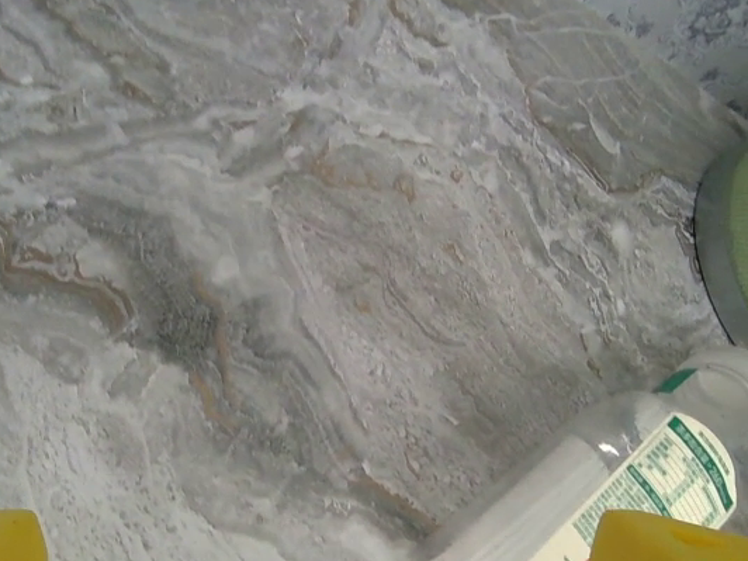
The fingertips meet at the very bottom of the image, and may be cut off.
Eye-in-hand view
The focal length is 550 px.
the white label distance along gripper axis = 95 mm.
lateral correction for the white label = 137 mm to the right.
